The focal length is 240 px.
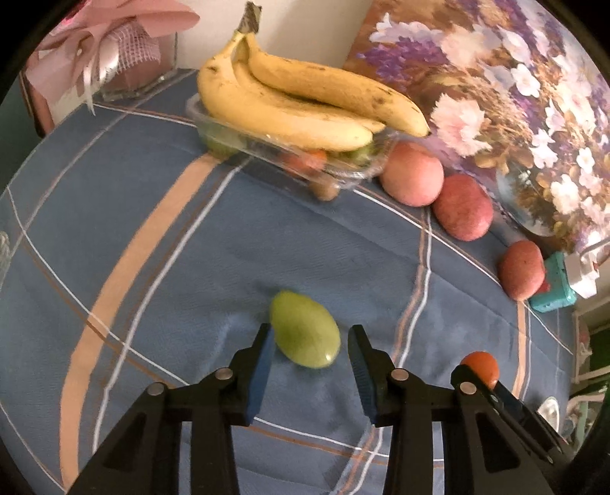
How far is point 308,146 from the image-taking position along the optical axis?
16.5 cm

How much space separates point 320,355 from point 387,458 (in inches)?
4.52

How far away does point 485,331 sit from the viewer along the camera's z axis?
0.199m

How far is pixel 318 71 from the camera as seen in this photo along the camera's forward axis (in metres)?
0.148

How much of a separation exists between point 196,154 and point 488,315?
36.3 centimetres

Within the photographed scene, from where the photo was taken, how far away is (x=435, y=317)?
0.620ft

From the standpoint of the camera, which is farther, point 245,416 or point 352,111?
point 352,111

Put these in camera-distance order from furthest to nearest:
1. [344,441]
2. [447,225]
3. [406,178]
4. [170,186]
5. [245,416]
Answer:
1. [447,225]
2. [406,178]
3. [170,186]
4. [344,441]
5. [245,416]

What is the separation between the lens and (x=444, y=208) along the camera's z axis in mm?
221

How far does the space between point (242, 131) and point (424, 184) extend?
17.4 centimetres

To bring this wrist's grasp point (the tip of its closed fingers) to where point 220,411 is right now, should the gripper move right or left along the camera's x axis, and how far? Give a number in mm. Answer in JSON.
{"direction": "left", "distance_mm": 26}

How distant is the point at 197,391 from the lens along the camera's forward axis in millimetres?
64

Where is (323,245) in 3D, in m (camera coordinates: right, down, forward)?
(0.013, -0.018, 0.190)

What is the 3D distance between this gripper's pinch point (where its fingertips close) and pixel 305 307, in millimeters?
18

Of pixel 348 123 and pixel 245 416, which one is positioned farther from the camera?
pixel 348 123

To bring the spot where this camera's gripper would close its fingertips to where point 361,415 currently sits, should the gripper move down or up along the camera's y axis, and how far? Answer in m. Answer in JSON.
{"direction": "down", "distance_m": 0.076}

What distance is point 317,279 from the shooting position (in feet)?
0.582

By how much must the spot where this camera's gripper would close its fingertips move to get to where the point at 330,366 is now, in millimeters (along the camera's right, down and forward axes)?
(16, 36, 25)

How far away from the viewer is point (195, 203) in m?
0.179

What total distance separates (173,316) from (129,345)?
0.144 feet

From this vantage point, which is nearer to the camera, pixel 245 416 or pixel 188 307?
pixel 245 416

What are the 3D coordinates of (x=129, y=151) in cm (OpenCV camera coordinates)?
(-20.2, -13.0, 18.3)

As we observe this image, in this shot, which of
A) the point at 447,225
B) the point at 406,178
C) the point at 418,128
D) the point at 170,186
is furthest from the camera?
the point at 447,225

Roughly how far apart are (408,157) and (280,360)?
0.211m

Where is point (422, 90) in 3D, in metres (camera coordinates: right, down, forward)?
(0.126, -0.194, 0.181)

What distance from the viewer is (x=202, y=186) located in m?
0.186

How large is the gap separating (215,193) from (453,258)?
0.819ft
